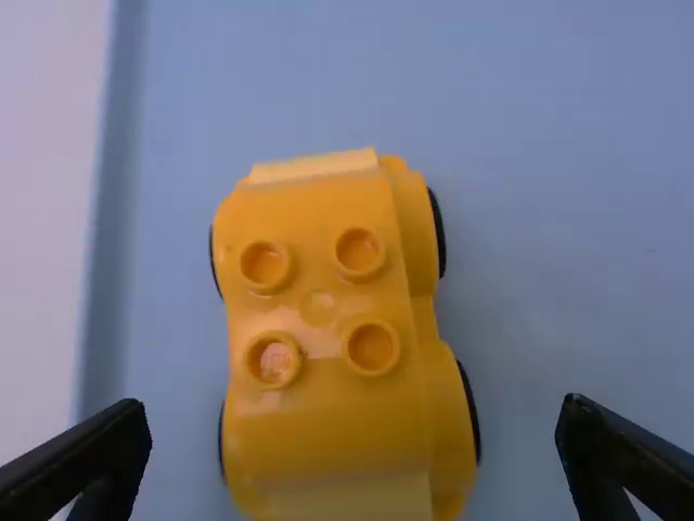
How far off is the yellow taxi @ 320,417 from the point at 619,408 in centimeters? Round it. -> 10
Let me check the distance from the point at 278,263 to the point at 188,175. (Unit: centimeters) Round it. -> 9
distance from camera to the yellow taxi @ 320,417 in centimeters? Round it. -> 8
